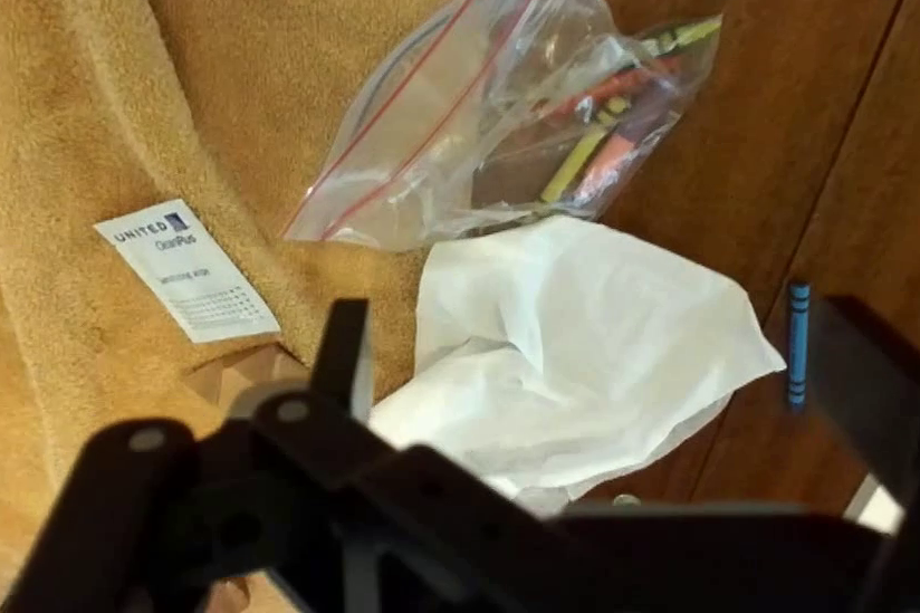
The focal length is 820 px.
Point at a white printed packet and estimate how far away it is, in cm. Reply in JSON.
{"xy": [188, 271], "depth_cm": 38.1}
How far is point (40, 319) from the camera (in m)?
0.384
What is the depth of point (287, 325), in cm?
39.0
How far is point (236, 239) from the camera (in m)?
0.365
